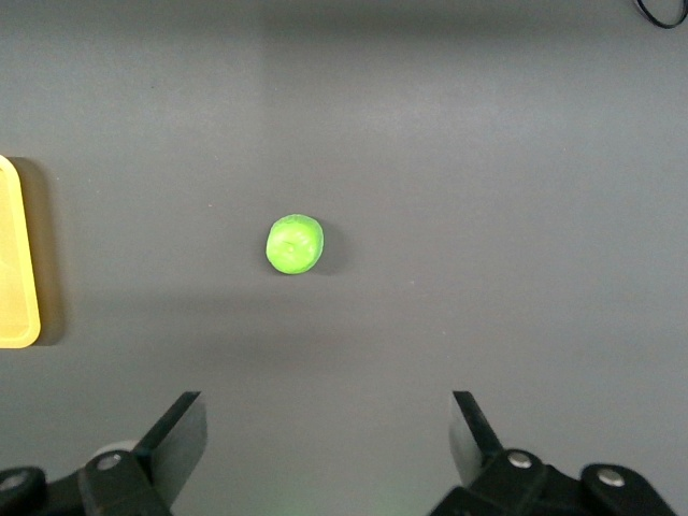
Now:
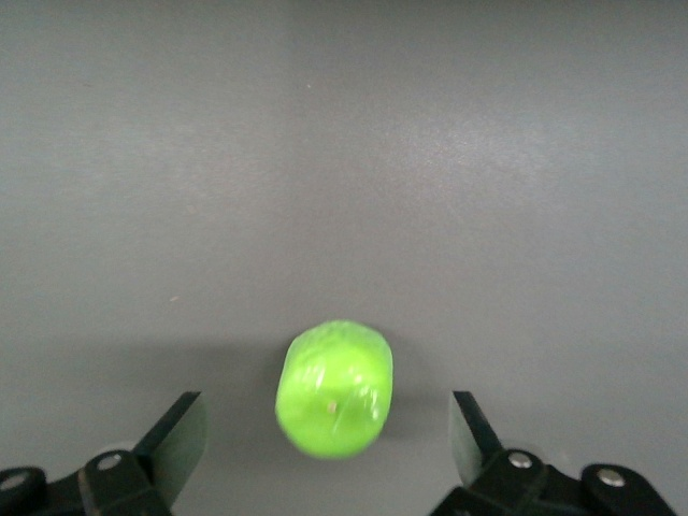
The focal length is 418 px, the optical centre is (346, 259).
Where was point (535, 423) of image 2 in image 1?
[394, 269]
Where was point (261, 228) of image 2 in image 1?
[252, 172]
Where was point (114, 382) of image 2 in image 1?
[180, 253]
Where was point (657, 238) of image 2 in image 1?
[456, 174]
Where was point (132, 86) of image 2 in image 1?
[177, 94]
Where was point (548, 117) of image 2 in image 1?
[402, 110]
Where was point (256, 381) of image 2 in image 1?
[253, 251]
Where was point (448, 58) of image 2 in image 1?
[348, 77]
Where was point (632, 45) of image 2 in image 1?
[446, 70]
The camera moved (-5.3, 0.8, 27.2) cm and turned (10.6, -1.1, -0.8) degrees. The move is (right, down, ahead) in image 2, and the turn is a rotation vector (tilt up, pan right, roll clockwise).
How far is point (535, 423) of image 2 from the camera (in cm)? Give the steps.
Same point in image 1: (394, 269)
Lens distortion: small
Corrected for the turn = (394, 269) rotated by (-10.6, 1.1, 0.8) degrees = (403, 348)
Disparity in x = 403 - 535 = -132 px
Pixels from centre = 403 - 346 = 57 px
Depth = (focal length × move right - pixels from centre × move ahead) / disparity = (418 × (-5.3) - 57 × 27.2) / (-132) = (-2215.4 - 1550.4) / (-132) = -3765.8 / (-132) = 28.5 cm
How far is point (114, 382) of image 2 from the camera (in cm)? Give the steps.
Same point in image 1: (180, 253)
Lens distortion: small
Corrected for the turn = (180, 253) rotated by (-10.6, 1.1, 0.8) degrees = (187, 328)
Disparity in x = 187 - 114 = 73 px
Pixels from centre = 187 - 346 = -159 px
Depth = (focal length × move right - pixels from centre × move ahead) / disparity = (418 × (-5.3) - (-159) × 27.2) / 73 = (-2215.4 - (-4324.8)) / 73 = 2109.4 / 73 = 28.9 cm
